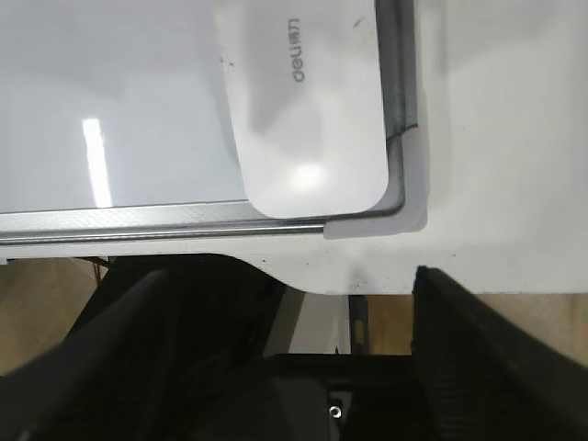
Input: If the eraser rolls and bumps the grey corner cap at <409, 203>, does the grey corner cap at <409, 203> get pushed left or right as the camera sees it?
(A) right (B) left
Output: (A)
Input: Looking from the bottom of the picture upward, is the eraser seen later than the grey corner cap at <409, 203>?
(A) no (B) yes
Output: (B)
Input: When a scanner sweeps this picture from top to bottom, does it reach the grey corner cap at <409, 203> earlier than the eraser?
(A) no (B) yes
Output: (A)
